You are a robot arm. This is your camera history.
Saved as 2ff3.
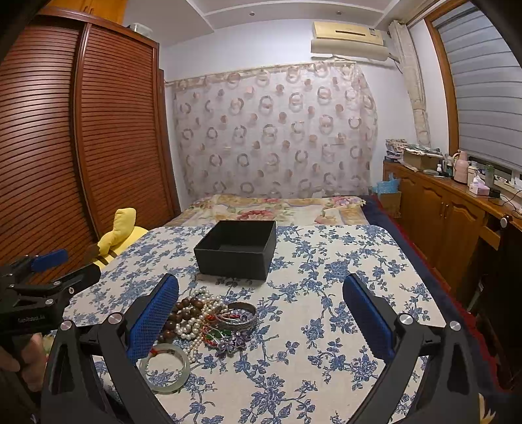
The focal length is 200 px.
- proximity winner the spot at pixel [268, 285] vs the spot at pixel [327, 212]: The spot at pixel [268, 285].
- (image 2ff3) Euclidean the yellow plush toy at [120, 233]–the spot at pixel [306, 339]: 739 millimeters.
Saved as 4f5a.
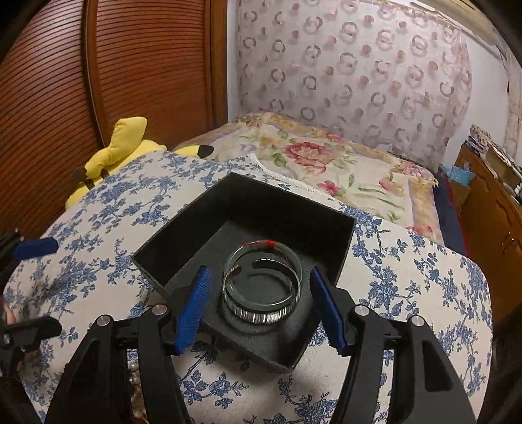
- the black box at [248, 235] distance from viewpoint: 213 millimeters.
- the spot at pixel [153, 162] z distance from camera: 340 millimeters.
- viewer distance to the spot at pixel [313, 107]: 1719 millimeters.
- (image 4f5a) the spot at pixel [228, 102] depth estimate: 1955 millimeters.
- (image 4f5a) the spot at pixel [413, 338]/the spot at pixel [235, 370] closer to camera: The spot at pixel [413, 338].
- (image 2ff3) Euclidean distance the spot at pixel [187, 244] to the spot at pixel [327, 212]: 1019 millimeters.
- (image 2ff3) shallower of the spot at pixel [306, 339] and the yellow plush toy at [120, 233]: The spot at pixel [306, 339].
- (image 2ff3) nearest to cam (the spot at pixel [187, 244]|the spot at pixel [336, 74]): The spot at pixel [187, 244].
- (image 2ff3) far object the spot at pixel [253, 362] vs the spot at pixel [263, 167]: The spot at pixel [263, 167].
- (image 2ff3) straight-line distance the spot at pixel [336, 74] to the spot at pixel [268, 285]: 2291 millimeters.
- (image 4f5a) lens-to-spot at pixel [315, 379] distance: 109 millimeters.
